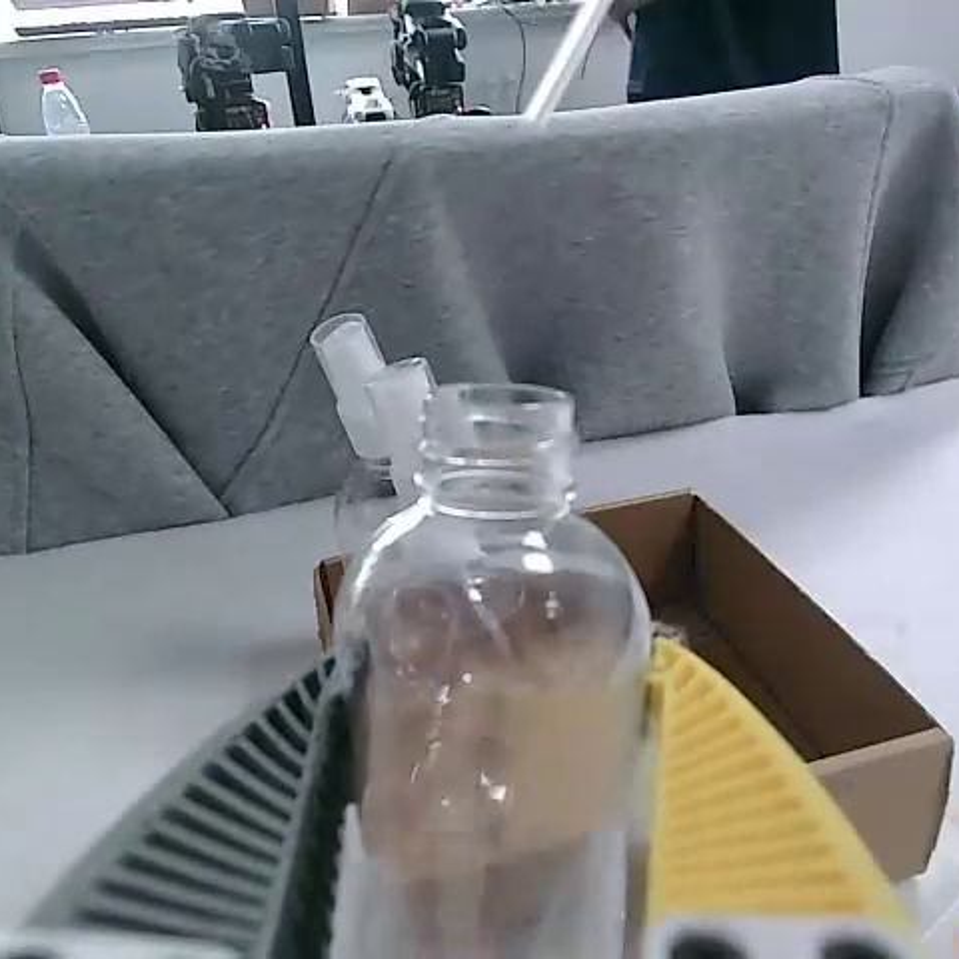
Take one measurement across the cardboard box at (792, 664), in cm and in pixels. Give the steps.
Physical size ≈ 14.3 cm
Endpoints: (643, 499), (938, 827)
Apparent size = √((938 - 643)² + (827 - 499)²) = 441 px
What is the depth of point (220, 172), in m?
0.348
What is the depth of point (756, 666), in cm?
32.6
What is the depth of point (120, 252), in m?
0.365
